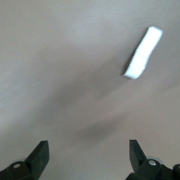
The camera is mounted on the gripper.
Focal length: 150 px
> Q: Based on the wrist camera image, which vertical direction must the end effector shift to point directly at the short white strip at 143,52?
up
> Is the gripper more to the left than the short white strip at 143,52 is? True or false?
true
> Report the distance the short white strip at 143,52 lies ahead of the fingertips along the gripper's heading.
45 mm
